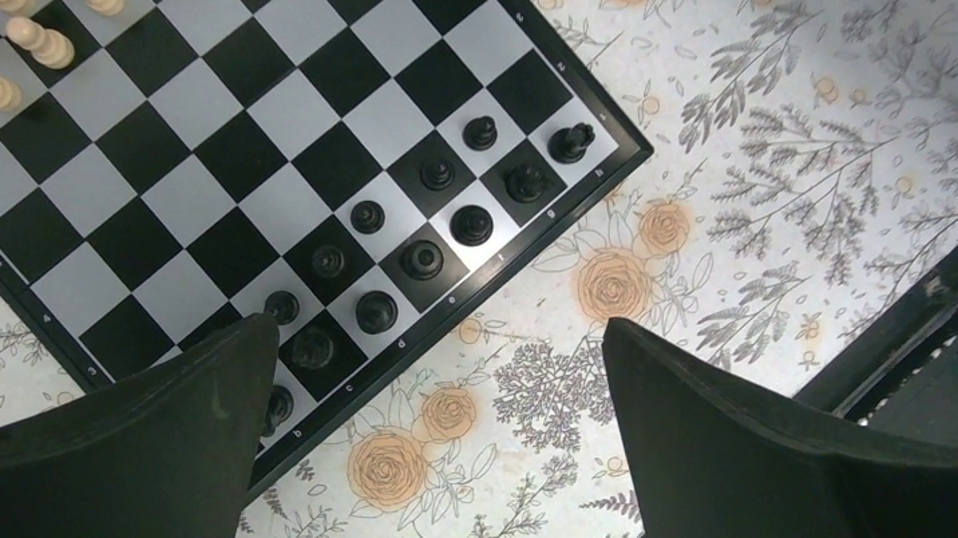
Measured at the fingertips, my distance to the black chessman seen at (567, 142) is 15 centimetres.
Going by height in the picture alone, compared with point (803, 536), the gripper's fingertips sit higher.
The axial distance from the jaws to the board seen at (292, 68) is 16 centimetres.
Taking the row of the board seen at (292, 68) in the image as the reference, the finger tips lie below it.
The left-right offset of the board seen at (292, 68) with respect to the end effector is 7 centimetres to the left.
